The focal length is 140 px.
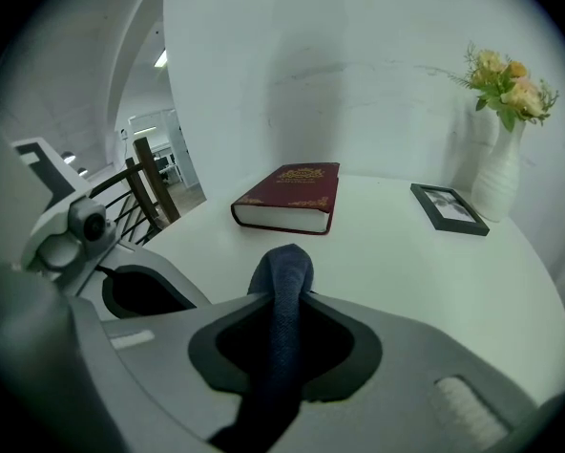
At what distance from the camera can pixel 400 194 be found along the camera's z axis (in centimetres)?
24.1

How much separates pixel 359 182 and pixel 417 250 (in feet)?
0.744

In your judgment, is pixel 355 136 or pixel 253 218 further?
pixel 355 136

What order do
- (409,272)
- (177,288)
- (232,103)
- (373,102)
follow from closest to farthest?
(177,288) → (409,272) → (373,102) → (232,103)

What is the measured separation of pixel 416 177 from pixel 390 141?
0.374 feet

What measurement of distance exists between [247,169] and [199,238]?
37.1 centimetres

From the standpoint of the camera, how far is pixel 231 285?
0.155m

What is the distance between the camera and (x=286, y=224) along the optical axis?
0.207 m

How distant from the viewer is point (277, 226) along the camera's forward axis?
219mm

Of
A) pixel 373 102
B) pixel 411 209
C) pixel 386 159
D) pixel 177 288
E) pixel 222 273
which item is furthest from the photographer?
pixel 386 159

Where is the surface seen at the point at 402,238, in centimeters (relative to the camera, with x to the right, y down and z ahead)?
(15.8, 1.7, 15.7)

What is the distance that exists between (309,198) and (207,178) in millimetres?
674

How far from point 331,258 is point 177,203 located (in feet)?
13.000

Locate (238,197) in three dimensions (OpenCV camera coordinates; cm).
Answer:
(-11.5, -7.5, 36.0)

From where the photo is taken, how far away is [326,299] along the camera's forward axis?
87 mm

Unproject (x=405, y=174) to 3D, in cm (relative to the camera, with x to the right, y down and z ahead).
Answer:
(31.3, -13.3, 28.8)

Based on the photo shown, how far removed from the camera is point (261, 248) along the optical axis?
0.196 meters

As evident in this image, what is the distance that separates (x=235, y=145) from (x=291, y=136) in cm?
23.3

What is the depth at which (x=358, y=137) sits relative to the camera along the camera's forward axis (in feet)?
0.981

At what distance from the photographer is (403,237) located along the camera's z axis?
0.518ft

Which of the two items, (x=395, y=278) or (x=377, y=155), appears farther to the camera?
(x=377, y=155)

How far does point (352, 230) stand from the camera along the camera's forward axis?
0.189 m
